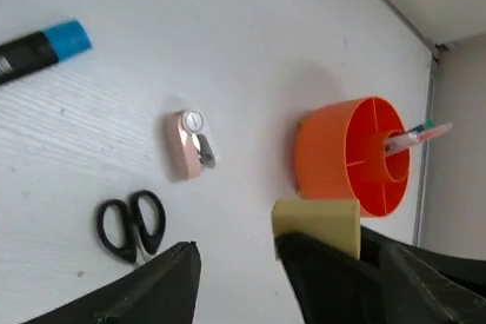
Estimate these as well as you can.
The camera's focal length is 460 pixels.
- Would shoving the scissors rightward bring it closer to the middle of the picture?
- yes
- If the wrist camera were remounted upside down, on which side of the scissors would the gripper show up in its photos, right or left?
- left
